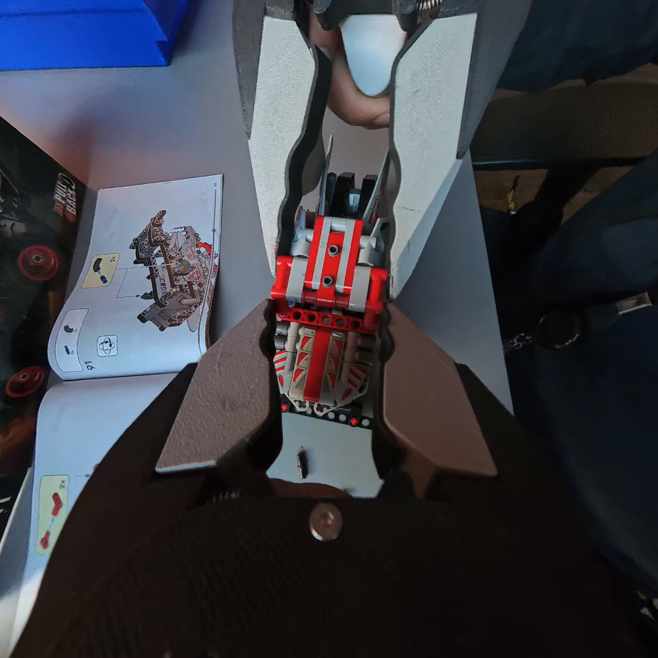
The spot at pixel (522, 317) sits 0.243 m from the camera.
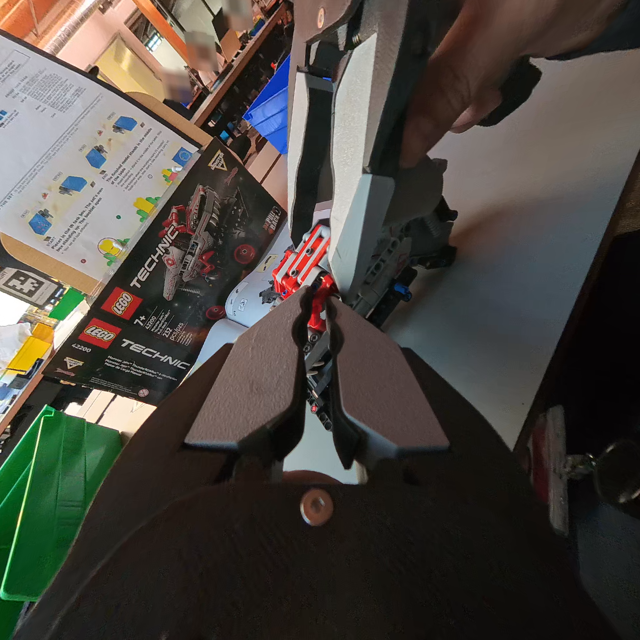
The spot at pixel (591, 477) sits 0.121 m from the camera.
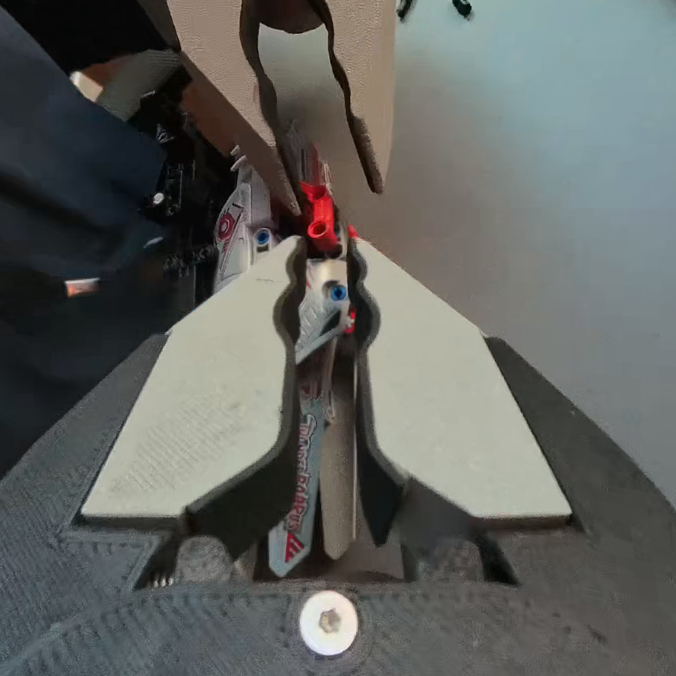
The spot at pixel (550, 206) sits 0.178 m from the camera.
